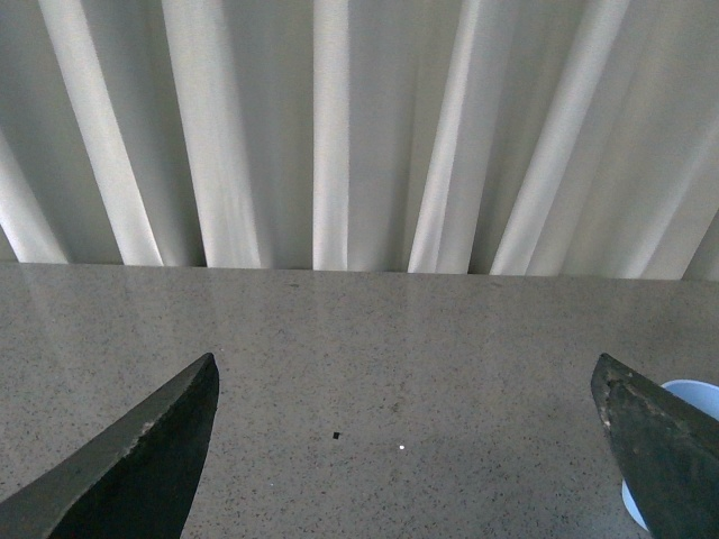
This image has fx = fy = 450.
Of the two, the surface at (576, 80) and the surface at (552, 441), the farther is the surface at (576, 80).
Looking through the camera, the surface at (416, 198) is about 60.6 cm away.
The straight-line distance between the surface at (576, 80) and the surface at (416, 198) is 22.8 cm.
Measured from the camera, the surface at (279, 219) is 63.5 cm away.
In this image, the depth of the surface at (124, 391) is roughly 44.5 cm.
A straight line from the surface at (279, 219) to the surface at (552, 441) would be 43.5 cm long.
The camera sees the surface at (408, 270) at a depth of 66.7 cm.
